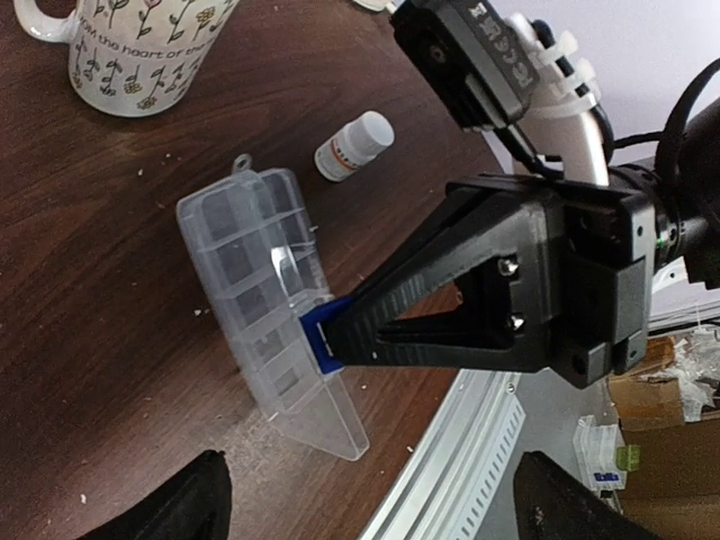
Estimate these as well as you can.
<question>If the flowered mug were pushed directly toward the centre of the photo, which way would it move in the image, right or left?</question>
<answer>right</answer>
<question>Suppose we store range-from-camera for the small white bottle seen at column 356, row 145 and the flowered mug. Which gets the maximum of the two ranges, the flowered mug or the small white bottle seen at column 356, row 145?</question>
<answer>the small white bottle</answer>
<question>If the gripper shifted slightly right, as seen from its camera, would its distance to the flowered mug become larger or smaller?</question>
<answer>larger</answer>
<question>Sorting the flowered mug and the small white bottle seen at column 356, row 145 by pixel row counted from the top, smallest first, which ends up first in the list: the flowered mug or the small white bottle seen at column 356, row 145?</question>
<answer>the flowered mug</answer>
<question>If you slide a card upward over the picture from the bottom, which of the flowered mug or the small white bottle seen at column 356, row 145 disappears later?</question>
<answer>the flowered mug</answer>
